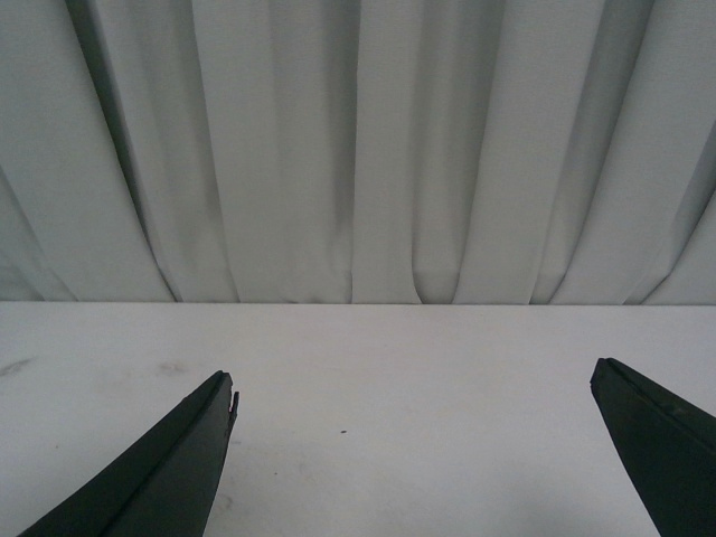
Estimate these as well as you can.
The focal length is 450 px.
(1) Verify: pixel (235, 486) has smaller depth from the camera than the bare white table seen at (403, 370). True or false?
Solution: True.
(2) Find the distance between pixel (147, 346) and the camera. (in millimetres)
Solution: I'd estimate 514 mm.
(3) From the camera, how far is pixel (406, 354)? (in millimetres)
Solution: The depth is 504 mm.
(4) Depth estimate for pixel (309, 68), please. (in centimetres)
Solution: 40.6 cm from the camera.
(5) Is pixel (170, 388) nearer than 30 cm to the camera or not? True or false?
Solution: False.
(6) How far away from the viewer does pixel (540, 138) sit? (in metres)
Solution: Depth: 0.429 m.
